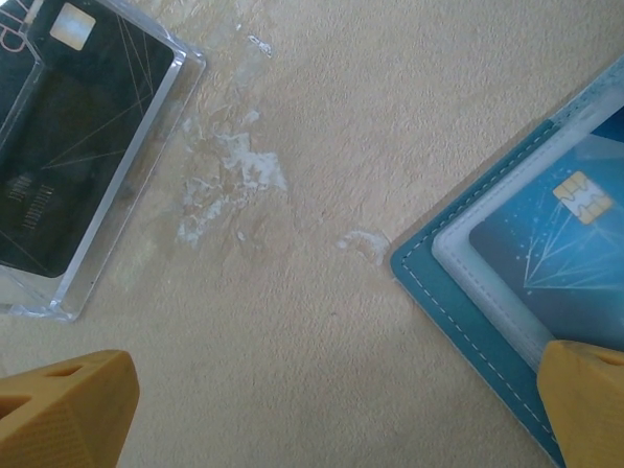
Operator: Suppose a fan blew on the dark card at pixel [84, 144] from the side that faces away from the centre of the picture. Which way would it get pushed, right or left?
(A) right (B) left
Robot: (A) right
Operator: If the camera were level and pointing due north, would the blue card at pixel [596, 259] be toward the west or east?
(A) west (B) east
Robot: (B) east
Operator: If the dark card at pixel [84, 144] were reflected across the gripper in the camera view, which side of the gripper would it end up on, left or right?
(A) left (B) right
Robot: (B) right
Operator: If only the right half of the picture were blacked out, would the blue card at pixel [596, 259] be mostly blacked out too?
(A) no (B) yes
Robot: (B) yes
